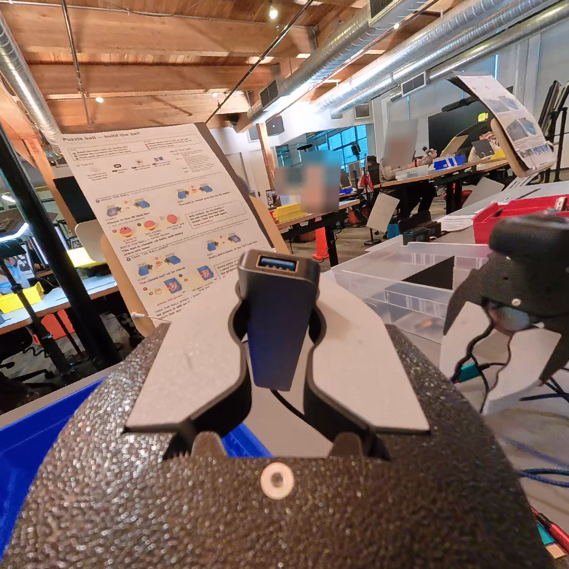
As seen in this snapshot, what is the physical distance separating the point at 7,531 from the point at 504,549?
39.8cm

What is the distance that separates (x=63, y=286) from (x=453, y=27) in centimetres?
672.7

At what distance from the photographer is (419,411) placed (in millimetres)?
64

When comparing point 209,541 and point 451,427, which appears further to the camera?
point 451,427

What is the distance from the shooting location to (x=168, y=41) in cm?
373.8

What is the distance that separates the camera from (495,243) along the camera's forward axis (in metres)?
0.192

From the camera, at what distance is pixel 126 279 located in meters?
0.453

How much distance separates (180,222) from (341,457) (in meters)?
0.544

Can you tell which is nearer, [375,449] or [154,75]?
[375,449]

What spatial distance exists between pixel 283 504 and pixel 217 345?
0.047 m

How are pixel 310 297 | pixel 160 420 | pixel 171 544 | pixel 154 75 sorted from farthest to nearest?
1. pixel 154 75
2. pixel 310 297
3. pixel 160 420
4. pixel 171 544

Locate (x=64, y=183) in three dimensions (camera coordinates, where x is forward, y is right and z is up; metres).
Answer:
(1.269, -1.042, 0.473)

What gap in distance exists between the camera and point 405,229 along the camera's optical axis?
0.904 m

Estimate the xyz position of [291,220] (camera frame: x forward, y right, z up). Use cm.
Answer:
(204.2, 5.1, 47.3)

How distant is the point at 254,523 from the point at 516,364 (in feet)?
0.917

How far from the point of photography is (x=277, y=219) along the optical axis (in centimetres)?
211.1

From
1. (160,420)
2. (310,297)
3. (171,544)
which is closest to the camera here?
(171,544)

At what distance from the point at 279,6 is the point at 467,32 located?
345.2cm

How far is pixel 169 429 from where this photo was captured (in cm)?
5.9

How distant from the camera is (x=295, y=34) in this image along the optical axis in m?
4.599

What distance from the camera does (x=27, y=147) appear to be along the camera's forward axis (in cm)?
483.1

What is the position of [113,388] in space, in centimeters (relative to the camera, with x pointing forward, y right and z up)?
(6.8, -4.5, -2.7)

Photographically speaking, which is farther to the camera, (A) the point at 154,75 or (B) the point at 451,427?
(A) the point at 154,75
